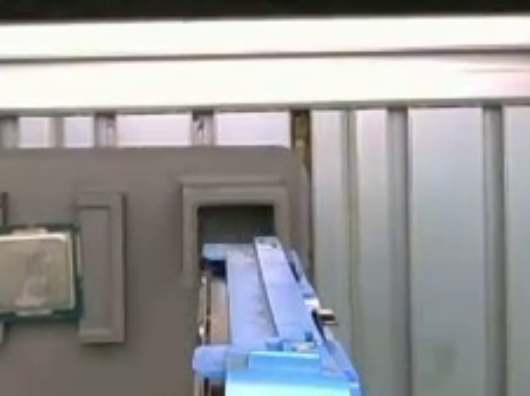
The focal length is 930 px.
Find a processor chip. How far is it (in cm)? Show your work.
Location: (29, 261)
Opposite edges: (32, 228), (32, 319)
Span in the image = 319 − 228 = 91 px
Actual span ≈ 3.5 cm
Distance from the camera = focal length × actual span ÷ span in the image = 930 × 3.5 ÷ 91 = 35.8 cm
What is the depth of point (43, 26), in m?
0.379
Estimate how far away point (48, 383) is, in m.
0.369
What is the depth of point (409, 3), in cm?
121.9
